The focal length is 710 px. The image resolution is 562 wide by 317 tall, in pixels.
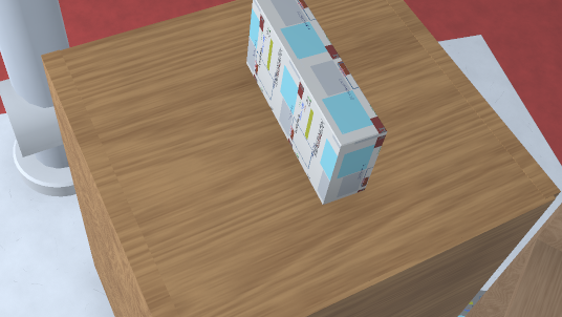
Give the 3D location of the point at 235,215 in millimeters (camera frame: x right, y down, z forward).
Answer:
(-37, 46, 567)

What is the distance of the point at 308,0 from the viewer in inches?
28.05

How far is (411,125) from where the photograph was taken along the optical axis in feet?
2.090

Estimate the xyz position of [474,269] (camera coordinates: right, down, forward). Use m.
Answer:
(0.184, 0.105, 0.676)

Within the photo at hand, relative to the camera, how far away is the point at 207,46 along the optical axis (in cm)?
66.4

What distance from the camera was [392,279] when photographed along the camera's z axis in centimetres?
56.2

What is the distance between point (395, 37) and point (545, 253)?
26.8 cm

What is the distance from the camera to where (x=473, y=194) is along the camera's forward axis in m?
0.602

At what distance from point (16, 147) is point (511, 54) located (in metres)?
1.932

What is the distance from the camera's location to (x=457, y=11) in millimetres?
2607

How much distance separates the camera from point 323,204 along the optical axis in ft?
1.902

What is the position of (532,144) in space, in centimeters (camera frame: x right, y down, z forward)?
(43.0, -2.4, 120.9)

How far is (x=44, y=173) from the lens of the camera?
3.403 feet

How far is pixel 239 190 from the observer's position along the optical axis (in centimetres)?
58.0
